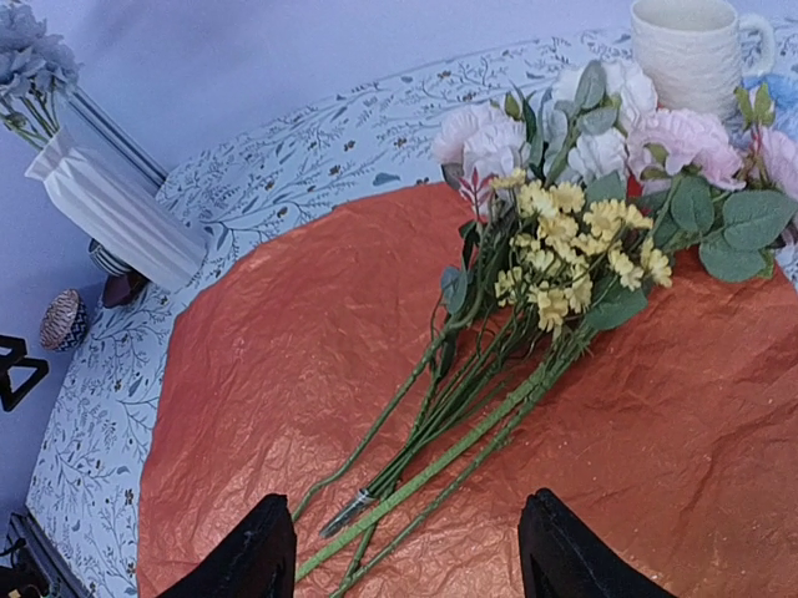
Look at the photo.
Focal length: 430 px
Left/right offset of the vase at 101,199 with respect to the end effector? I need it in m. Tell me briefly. For the vase at 101,199: 0.314 m left.
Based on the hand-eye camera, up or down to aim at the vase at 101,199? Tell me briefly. The gripper should go up.
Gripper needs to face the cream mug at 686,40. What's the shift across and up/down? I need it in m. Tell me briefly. Move 0.199 m right and 0.159 m up.
